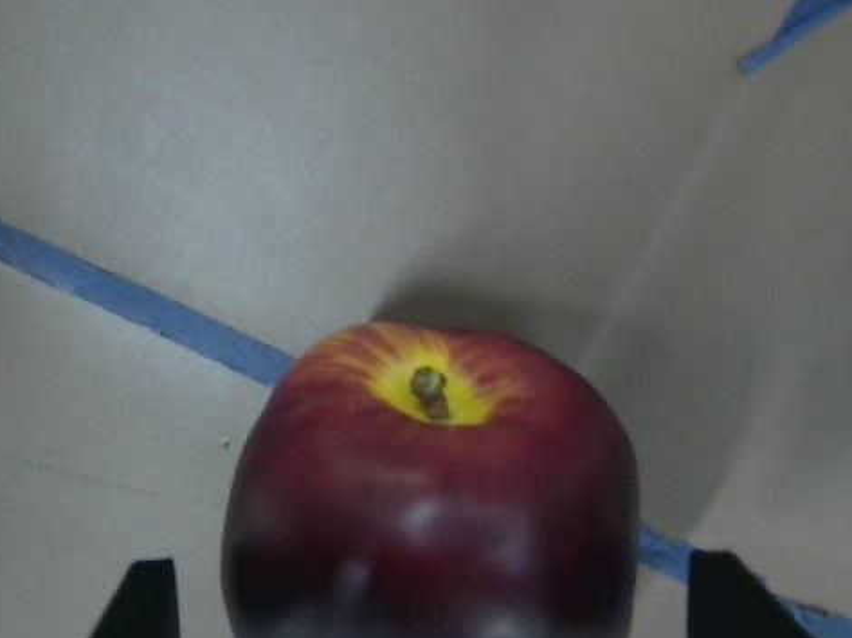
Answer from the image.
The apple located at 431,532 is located 3.8 cm from the end effector's fingertips.
